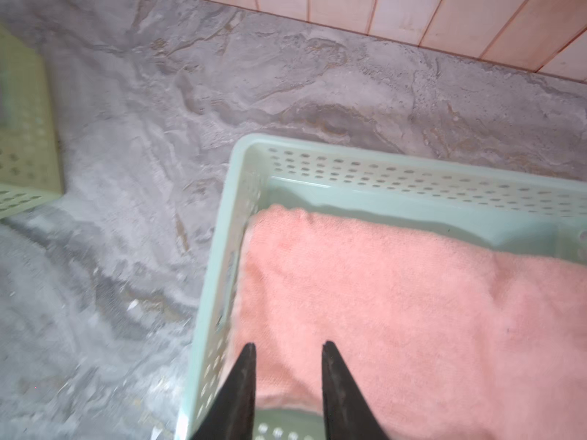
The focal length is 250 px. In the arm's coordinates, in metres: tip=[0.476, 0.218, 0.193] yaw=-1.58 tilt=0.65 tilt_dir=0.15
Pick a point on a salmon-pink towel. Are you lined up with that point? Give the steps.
Salmon-pink towel: at (484, 343)
Spot straight below the gripper: (304, 297)
Offset right in the image ≈ 0.165 m
Offset up in the image ≈ -0.036 m
Image right, in the arm's axes = (cos(yaw), sin(yaw)) = (cos(-1.58), sin(-1.58)) = (-0.009, -1.000)
Image up, in the arm's axes = (-sin(yaw), cos(yaw)) = (1.000, -0.009)
Move = offset right · image right + offset up · image up = 0.165 · (-0.009, -1.000) + (-0.036) · (1.000, -0.009) = (-0.037, -0.165) m
Target = tip + move = (0.476, 0.218) + (-0.037, -0.165) = (0.439, 0.053) m
Distance to move = √((-0.037)² + (-0.165)²) = 0.169 m
Lined up (within 0.02 m)? 0.169 ≥ 0.02, so no
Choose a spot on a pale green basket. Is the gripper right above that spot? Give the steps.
Pale green basket: at (518, 213)
Spot straight below the gripper: (304, 297)
Offset right in the image ≈ 0.223 m
Offset up in the image ≈ 0.079 m
Image right, in the arm's axes = (cos(yaw), sin(yaw)) = (cos(-1.58), sin(-1.58)) = (-0.009, -1.000)
Image up, in the arm's axes = (-sin(yaw), cos(yaw)) = (1.000, -0.009)
Move = offset right · image right + offset up · image up = 0.223 · (-0.009, -1.000) + 0.079 · (1.000, -0.009) = (0.077, -0.224) m
Target = tip + move = (0.476, 0.218) + (0.077, -0.224) = (0.553, -0.006) m
Distance to move = √(0.077² + (-0.224)²) = 0.237 m
Lined up (within 0.02 m)? 0.237 ≥ 0.02, so no
